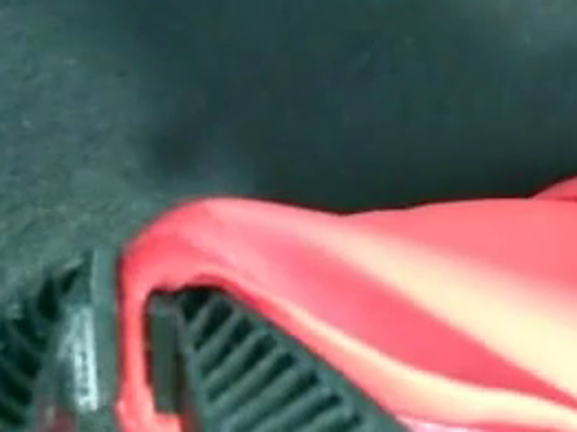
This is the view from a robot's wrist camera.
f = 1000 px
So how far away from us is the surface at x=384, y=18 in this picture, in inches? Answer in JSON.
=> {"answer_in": 8.3}
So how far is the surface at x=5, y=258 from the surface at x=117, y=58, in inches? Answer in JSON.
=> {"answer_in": 1.9}
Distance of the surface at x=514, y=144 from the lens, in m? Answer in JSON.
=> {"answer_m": 0.214}
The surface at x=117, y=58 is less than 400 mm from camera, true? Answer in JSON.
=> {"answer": true}
